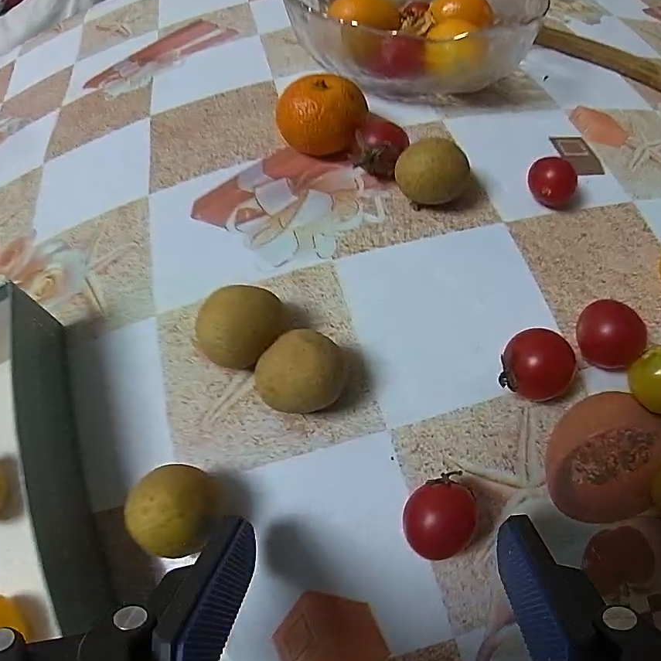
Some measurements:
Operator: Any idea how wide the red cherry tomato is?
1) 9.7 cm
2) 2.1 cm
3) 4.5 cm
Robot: 2) 2.1 cm
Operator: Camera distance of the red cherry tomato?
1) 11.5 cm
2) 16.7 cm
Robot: 1) 11.5 cm
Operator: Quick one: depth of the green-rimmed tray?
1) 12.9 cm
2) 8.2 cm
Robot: 1) 12.9 cm
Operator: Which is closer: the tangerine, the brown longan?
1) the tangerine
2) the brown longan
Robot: 2) the brown longan
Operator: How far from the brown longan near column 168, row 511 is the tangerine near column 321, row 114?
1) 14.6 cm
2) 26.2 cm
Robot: 1) 14.6 cm
